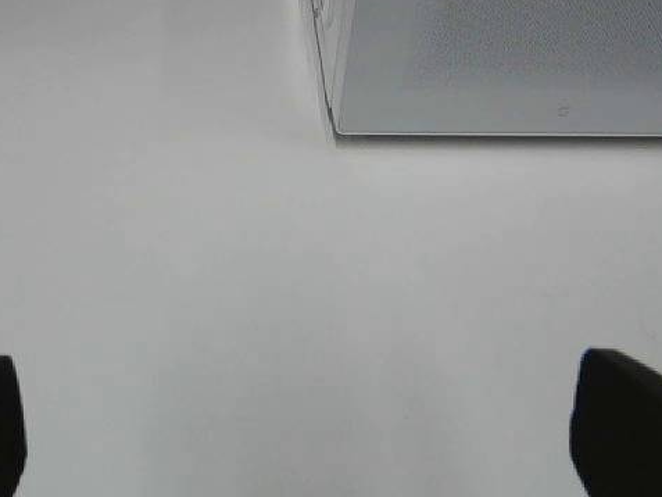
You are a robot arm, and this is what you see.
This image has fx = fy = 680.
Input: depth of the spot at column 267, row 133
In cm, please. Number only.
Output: 53.1
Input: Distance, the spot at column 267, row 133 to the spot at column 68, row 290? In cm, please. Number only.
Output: 19.8
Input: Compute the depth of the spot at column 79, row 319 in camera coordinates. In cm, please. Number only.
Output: 40.0
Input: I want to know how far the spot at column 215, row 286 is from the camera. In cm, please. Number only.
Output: 42.8
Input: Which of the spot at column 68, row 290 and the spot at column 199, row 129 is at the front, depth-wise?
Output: spot at column 68, row 290
